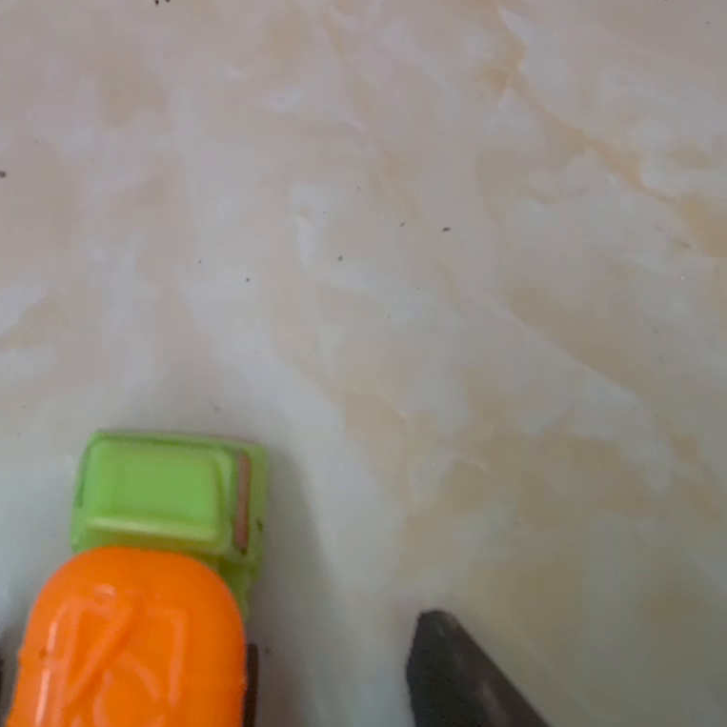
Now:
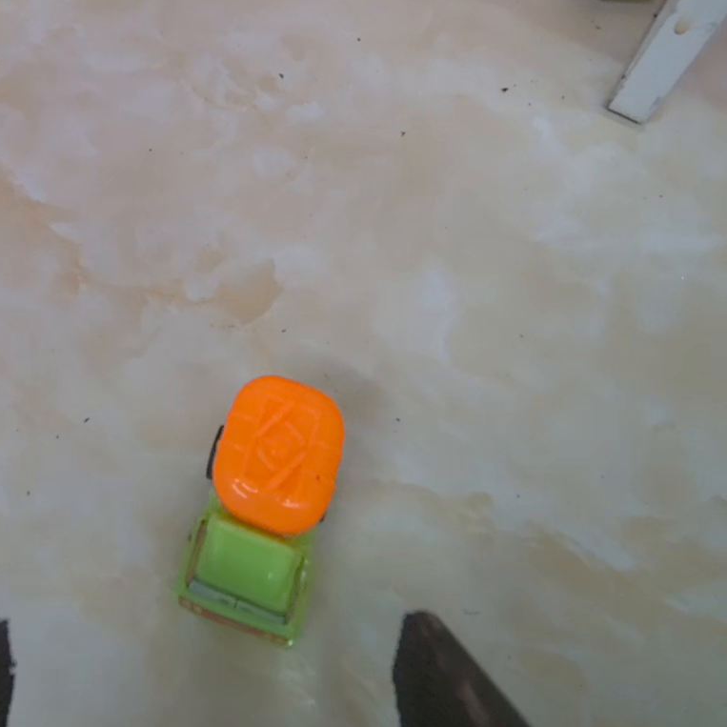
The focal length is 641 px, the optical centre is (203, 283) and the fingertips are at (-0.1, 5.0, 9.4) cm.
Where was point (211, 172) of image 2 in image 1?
out of view
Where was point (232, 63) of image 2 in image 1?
out of view
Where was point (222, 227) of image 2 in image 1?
[725, 131]
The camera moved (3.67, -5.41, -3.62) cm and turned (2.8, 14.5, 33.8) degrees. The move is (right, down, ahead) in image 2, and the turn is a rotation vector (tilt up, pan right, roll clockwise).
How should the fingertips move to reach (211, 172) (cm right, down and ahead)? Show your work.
Same point in image 1: out of view, so can't triangulate
Depth by eye ≈ 20.5 cm
Right of the camera ≈ 0.3 cm
Down from the camera ≈ -3.3 cm
Offset = (right, down, depth) - fingertips = (0.3, -3.3, 20.5) - (-0.1, 5.0, 9.4) = (0.4, -8.3, 11.1) cm
Between the fingers? no
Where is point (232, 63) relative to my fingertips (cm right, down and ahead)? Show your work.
Same point in image 1: out of view, so can't triangulate
Depth by eye ≈ 22.4 cm
Right of the camera ≈ 1.0 cm
Down from the camera ≈ -7.2 cm
Offset = (right, down, depth) - fingertips = (1.0, -7.2, 22.4) - (-0.1, 5.0, 9.4) = (1.1, -12.2, 13.0) cm
Between the fingers? no
